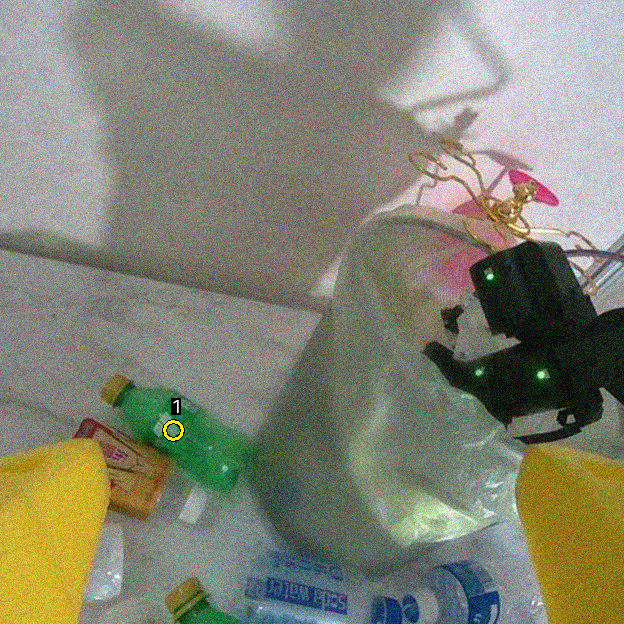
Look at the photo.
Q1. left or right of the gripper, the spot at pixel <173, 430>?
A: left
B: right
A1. A

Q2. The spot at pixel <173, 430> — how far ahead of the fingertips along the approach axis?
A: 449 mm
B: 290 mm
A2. B

